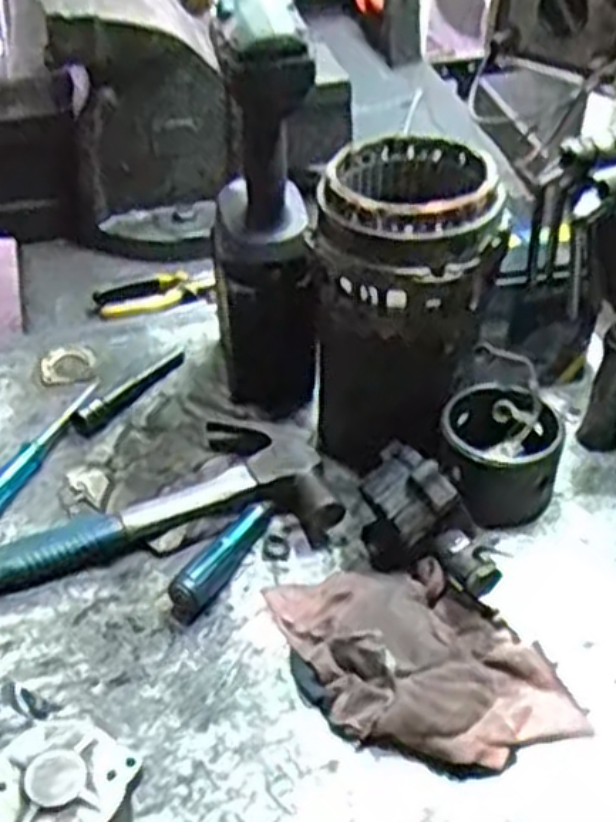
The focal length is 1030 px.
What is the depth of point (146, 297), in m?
1.025
